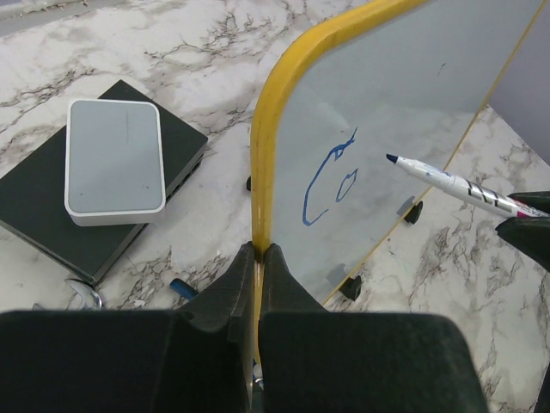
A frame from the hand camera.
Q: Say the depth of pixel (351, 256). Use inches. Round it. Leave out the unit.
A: 11
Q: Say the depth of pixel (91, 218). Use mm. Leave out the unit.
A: 247
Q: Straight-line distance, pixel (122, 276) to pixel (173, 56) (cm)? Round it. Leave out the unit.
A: 27
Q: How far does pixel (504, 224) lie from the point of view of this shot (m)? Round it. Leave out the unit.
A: 0.17
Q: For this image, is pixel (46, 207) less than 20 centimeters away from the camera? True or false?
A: false
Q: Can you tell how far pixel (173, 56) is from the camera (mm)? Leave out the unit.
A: 408
